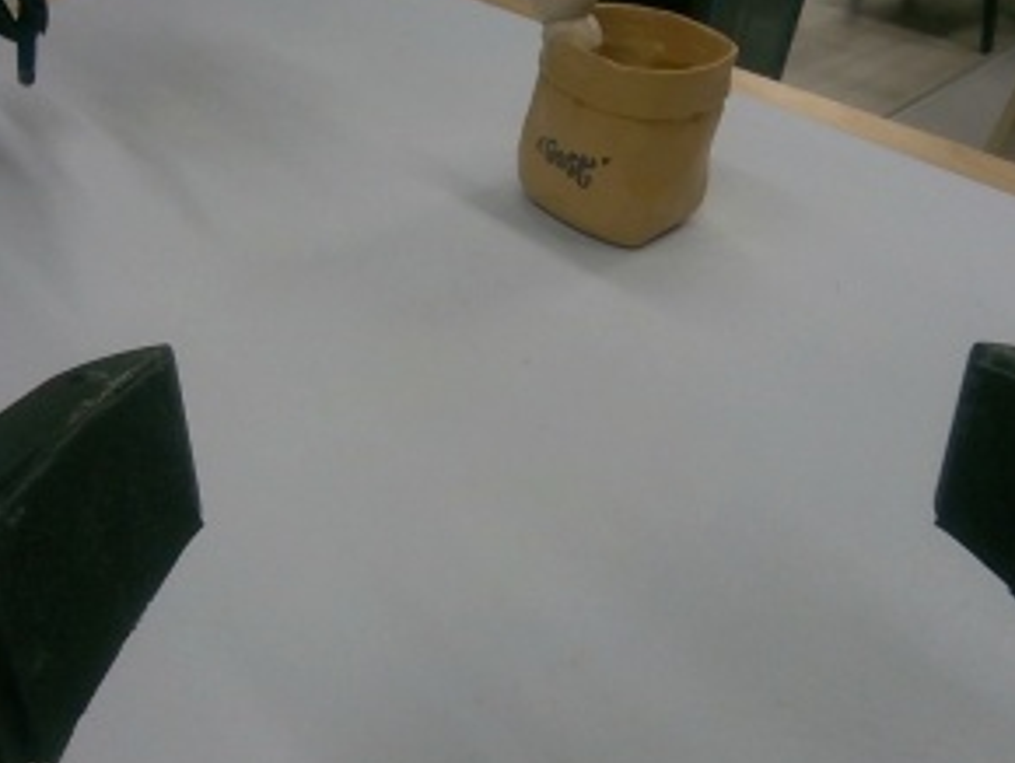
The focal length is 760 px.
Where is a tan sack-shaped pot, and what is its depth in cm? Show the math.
Position in the image: (631, 96)
Edges: (533, 102), (707, 143)
Size in pixels = sqrt((707 - 533)^2 + (143 - 102)^2) = 179 px
Actual size: about 7.3 cm
Depth = focal length * actual size / size in pixels = 760 * 7.3 / 179 = 31.0 cm
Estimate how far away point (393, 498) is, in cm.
22.0
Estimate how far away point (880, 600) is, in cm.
20.5
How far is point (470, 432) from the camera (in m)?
0.242
